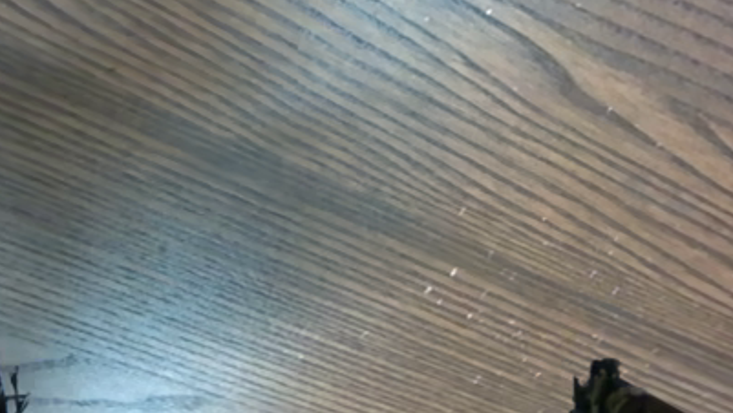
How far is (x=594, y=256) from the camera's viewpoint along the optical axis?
0.226 metres

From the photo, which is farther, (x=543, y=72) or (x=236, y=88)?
(x=543, y=72)

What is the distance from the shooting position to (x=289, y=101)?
0.590 feet

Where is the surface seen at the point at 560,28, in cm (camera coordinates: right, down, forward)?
(6.0, -5.6, 19.2)

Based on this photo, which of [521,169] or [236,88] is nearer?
[236,88]

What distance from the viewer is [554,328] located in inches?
9.16

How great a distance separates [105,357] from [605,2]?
20.0 centimetres

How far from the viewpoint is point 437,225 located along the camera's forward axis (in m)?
0.206

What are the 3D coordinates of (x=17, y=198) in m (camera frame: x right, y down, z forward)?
(-0.107, -0.002, 0.170)

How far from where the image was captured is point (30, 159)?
0.549 ft

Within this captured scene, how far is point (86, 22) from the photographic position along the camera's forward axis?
6.24 inches

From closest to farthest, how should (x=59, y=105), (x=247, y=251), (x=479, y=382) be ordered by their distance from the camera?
(x=59, y=105)
(x=247, y=251)
(x=479, y=382)

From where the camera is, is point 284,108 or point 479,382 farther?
point 479,382

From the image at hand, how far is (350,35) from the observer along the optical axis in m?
0.177

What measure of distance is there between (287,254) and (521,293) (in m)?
0.088

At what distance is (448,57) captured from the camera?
187 millimetres

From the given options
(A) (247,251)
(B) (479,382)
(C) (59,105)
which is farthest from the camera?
(B) (479,382)

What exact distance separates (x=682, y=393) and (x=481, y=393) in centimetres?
8.8

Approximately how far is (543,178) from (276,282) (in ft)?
0.319

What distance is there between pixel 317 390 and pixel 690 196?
15.1 centimetres

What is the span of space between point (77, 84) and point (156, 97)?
2.3cm

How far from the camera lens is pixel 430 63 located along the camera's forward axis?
0.186 meters

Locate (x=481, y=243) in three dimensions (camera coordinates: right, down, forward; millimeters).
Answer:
(39, 13, 213)
